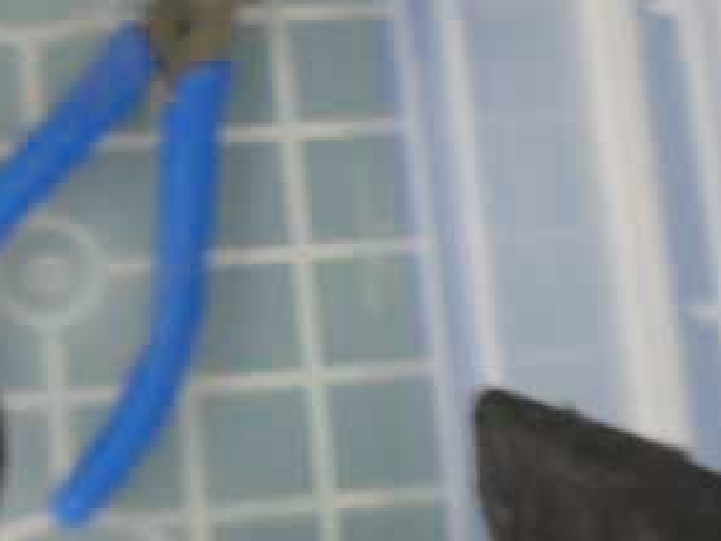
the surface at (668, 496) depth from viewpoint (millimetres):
116
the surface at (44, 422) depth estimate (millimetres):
311
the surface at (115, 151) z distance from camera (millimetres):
325
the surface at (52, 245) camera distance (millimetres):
319
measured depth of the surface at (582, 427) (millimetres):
137
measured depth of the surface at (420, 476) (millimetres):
322
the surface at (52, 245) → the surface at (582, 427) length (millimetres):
199
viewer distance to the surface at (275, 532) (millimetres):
314
